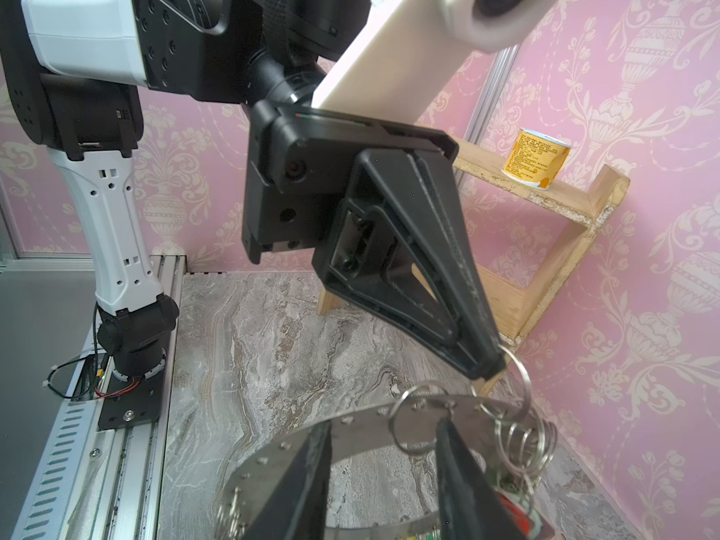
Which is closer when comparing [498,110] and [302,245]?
[302,245]

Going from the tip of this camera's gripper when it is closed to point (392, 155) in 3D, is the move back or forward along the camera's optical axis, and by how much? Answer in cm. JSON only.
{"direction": "forward", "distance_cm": 1.9}

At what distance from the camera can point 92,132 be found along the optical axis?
1.083 ft

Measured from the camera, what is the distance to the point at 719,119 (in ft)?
1.40

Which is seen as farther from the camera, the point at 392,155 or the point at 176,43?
the point at 176,43

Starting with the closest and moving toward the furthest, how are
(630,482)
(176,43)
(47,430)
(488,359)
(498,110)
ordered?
1. (488,359)
2. (176,43)
3. (47,430)
4. (630,482)
5. (498,110)

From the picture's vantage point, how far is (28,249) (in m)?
0.66

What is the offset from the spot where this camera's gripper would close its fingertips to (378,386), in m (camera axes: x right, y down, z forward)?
(0.035, 0.173, 0.525)

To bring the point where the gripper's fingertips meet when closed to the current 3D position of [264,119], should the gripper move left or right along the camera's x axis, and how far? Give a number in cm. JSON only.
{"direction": "left", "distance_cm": 3.8}

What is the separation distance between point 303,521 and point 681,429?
70.8 cm

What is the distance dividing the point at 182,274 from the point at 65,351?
0.798 feet

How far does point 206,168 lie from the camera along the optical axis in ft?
2.28

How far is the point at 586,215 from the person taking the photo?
0.38m

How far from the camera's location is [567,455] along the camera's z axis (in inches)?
23.52

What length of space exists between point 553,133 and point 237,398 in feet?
2.74

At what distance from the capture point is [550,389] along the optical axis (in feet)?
2.21

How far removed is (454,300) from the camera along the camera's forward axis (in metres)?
0.10

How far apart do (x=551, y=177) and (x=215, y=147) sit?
25.79 inches

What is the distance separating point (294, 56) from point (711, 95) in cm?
66.8

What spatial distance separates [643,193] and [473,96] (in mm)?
477

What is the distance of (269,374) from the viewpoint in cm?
58.6

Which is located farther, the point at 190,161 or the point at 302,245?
the point at 190,161

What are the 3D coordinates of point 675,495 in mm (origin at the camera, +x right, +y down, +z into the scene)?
(531, 355, 478)

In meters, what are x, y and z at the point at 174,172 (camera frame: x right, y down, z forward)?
(-0.397, -0.198, 0.682)

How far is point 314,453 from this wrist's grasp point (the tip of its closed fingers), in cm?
2.4

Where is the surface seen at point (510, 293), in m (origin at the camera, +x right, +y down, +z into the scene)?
(0.314, 0.046, 0.606)

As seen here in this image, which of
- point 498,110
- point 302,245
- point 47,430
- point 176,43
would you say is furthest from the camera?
point 498,110
